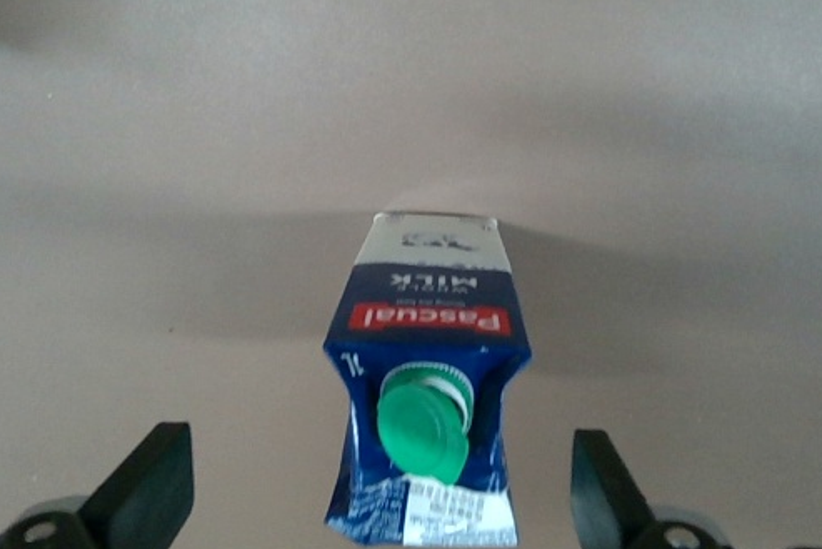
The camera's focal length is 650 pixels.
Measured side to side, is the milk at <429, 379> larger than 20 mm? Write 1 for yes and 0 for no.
1
